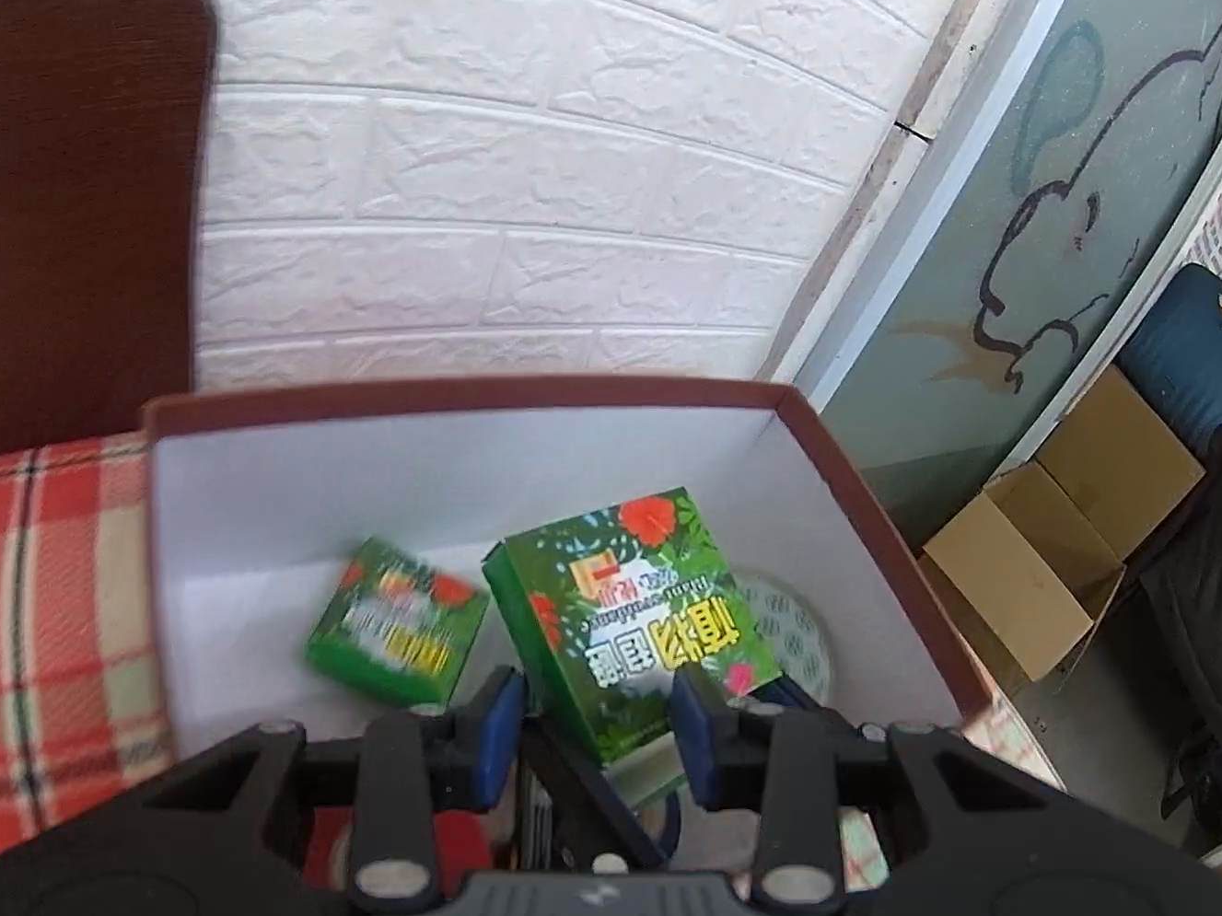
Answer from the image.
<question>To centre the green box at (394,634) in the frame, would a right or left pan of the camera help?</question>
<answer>Left.</answer>
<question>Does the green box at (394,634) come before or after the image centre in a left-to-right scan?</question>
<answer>Before.</answer>
